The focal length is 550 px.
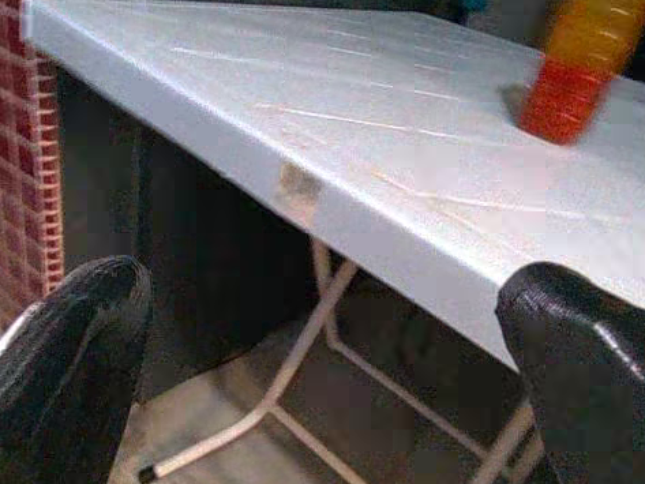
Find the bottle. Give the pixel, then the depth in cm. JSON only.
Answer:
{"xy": [596, 30], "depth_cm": 43.3}

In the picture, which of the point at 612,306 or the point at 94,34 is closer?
the point at 612,306

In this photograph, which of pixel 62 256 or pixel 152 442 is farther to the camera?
pixel 152 442

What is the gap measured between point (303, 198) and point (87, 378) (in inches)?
10.53

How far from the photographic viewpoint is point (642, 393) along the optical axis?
0.068 m

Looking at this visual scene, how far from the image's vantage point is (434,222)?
0.295m

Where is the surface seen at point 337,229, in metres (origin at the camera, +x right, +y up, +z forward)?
(0.008, 0.007, 0.321)

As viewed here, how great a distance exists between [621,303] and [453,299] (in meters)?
0.206

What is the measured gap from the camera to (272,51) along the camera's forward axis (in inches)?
20.36

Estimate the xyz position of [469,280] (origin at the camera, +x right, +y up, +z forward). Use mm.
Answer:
(71, -19, 277)

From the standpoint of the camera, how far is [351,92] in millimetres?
460

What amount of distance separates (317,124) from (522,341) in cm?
30.4

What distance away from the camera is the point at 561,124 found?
0.467 m

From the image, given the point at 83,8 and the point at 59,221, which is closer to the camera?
the point at 83,8

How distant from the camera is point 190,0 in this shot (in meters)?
0.631

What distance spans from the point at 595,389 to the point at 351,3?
886mm

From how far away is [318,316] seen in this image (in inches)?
33.30

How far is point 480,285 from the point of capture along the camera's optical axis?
27.4 centimetres
